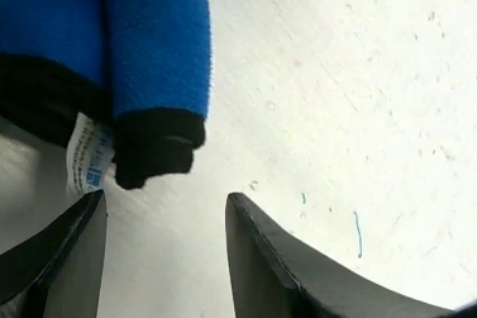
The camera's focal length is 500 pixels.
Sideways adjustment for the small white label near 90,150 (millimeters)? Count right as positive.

-24

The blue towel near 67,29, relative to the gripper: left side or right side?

left

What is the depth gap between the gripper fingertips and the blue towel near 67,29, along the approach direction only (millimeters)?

37

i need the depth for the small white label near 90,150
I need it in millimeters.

159

